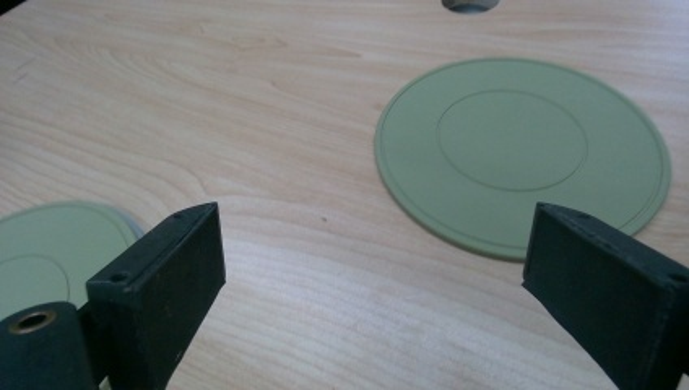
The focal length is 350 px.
| the spot at x=389, y=31 observed depth | 30 cm |
| the spot at x=67, y=200 observed depth | 24 cm |
| the spot at x=293, y=199 observed depth | 21 cm |
| the spot at x=504, y=153 observed depth | 20 cm |
| the spot at x=337, y=229 observed depth | 20 cm |
| the spot at x=485, y=329 observed depth | 16 cm |
| the spot at x=106, y=114 distance to camera | 29 cm |
| d(the spot at x=67, y=200, the spot at x=485, y=329) | 27 cm |
